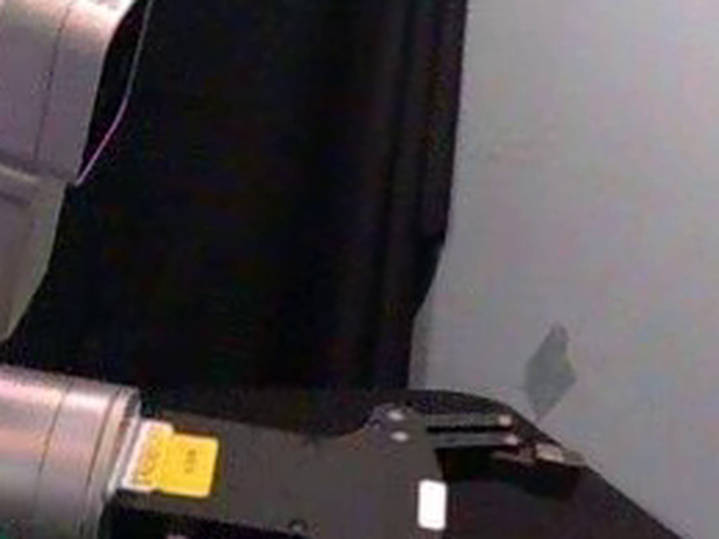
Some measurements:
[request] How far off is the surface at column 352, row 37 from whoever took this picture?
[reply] Along the camera's viewing axis, the surface at column 352, row 37 is 96.7 cm out.
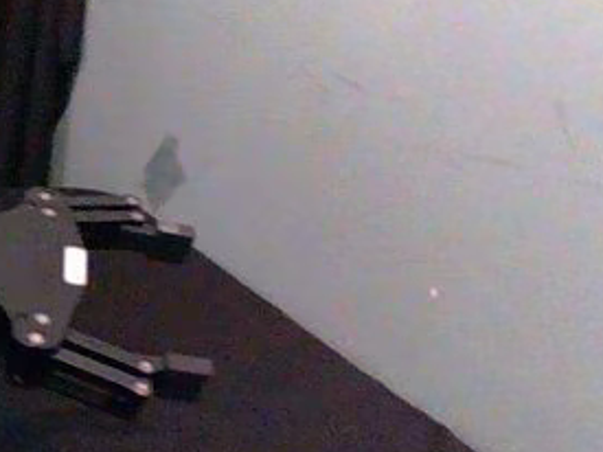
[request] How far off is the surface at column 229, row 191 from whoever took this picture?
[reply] Along the camera's viewing axis, the surface at column 229, row 191 is 73.7 cm out.
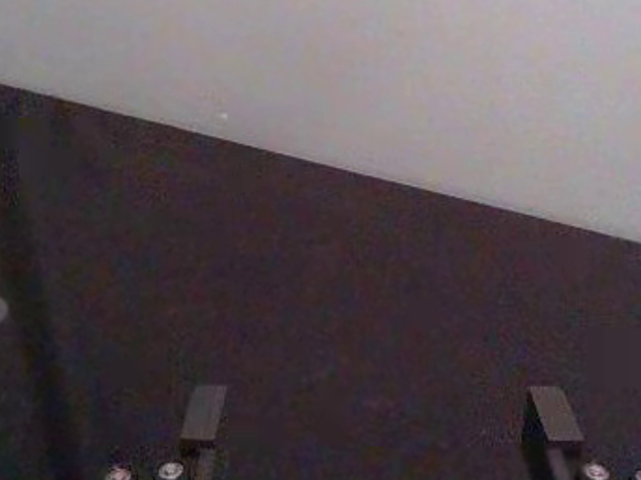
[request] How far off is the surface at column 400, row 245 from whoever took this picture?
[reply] Along the camera's viewing axis, the surface at column 400, row 245 is 37.5 cm out.
